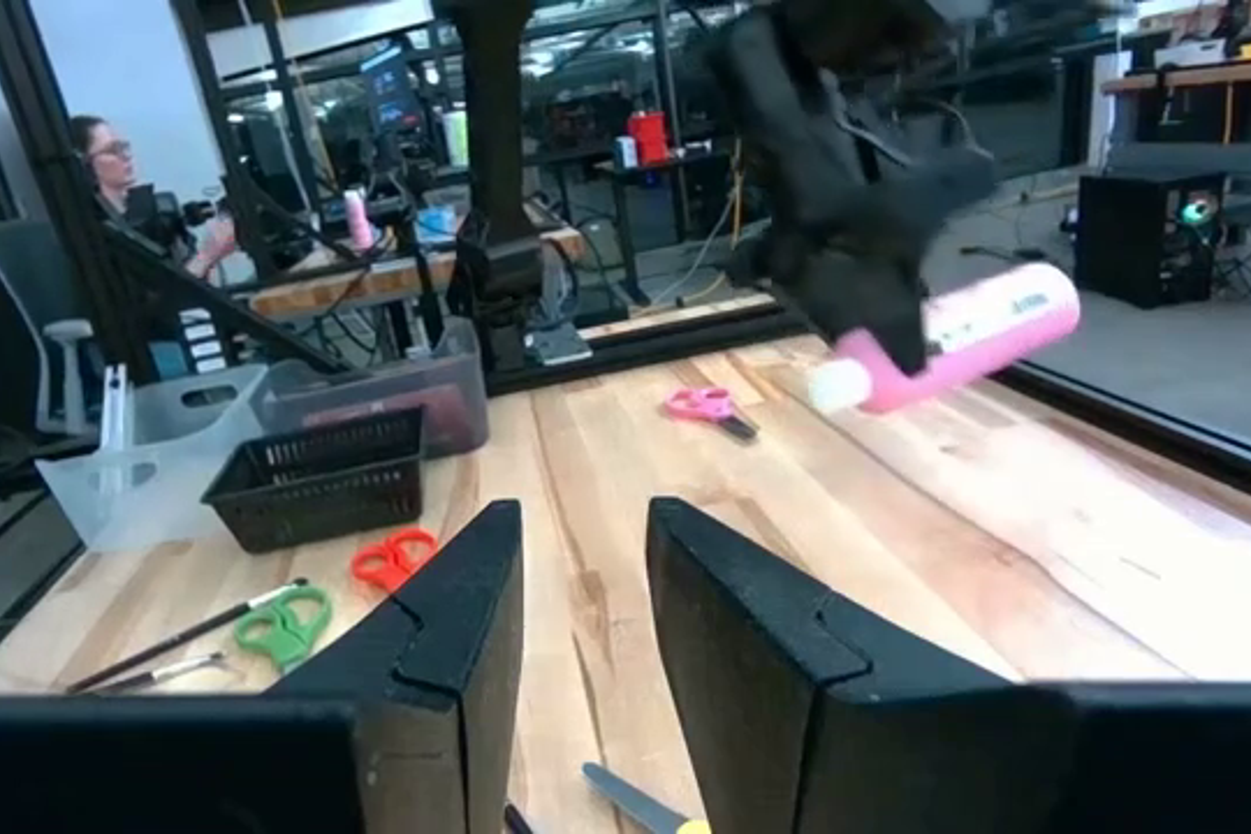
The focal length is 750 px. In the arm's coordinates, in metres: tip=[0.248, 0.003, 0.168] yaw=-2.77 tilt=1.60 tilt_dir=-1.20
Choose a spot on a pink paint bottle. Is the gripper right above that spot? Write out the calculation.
Pink paint bottle: at (997, 320)
Where the gripper would land: below the picture
Gap right in the picture ≈ 0.235 m
Gap up in the picture ≈ 0.310 m
Picture right, in the arm's axes = (cos(yaw), sin(yaw)) = (cos(-2.77), sin(-2.77)) = (-0.932, -0.363)
Picture up, in the arm's axes = (-sin(yaw), cos(yaw)) = (0.363, -0.932)
Move = gap right * picture right + gap up * picture up = 0.235 * (-0.932, -0.363) + 0.310 * (0.363, -0.932) = (-0.106, -0.374) m
Target = tip + move = (0.248, 0.003) + (-0.106, -0.374) = (0.142, -0.371) m
Length of the move = sqrt((-0.106)^2 + (-0.374)^2) = 0.389 m
Lined up (within 0.02 m)? 0.389 >= 0.02, so no
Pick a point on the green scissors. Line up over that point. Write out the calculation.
Green scissors: at (269, 633)
Where the gripper would land: below the picture
Gap right in the picture ≈ -0.200 m
Gap up in the picture ≈ 0.266 m
Picture right, in the arm's axes = (cos(yaw), sin(yaw)) = (cos(-2.77), sin(-2.77)) = (-0.932, -0.363)
Picture up, in the arm's axes = (-sin(yaw), cos(yaw)) = (0.363, -0.932)
Move = gap right * picture right + gap up * picture up = -0.200 * (-0.932, -0.363) + 0.266 * (0.363, -0.932) = (0.283, -0.175) m
Target = tip + move = (0.248, 0.003) + (0.283, -0.175) = (0.531, -0.172) m
Length of the move = sqrt(0.283^2 + (-0.175)^2) = 0.333 m
Lined up already (within 0.02 m)? 0.333 >= 0.02, so no
